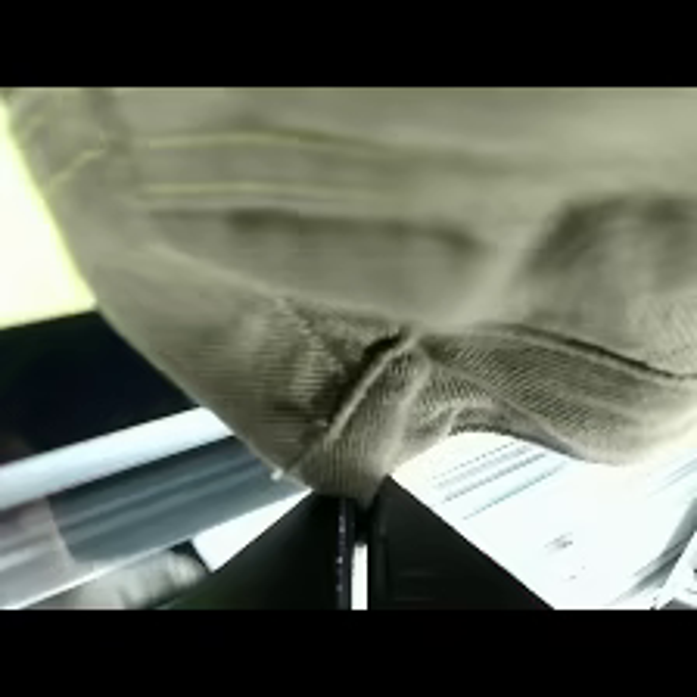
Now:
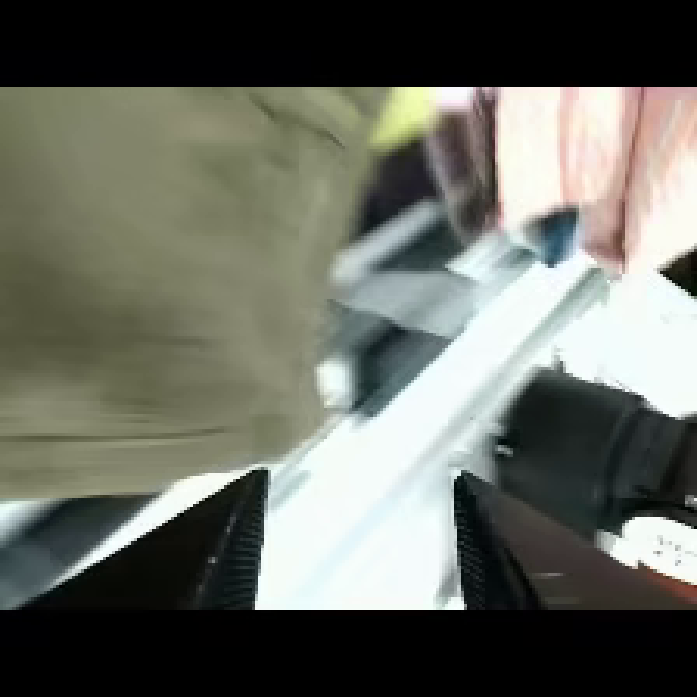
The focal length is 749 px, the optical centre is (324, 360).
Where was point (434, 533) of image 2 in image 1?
[664, 514]
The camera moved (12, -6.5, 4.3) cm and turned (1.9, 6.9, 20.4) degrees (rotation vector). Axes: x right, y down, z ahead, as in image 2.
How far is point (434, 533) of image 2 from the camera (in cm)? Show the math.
In image 1: (664, 514)
Lens distortion: small
With the camera's turn undone = (664, 514) rotated by (-1.9, -6.9, -20.4) degrees = (598, 424)
Parallax in x = 598 - 434 = 164 px
Pixels from centre = 598 - 324 = 274 px
Depth = (focal length * move right - pixels from centre * move ahead) / parallax = (749 * 12 - 274 * 4.3) / 164 = (8988 - 1178.2) / 164 = 7809.8 / 164 = 47.6 cm
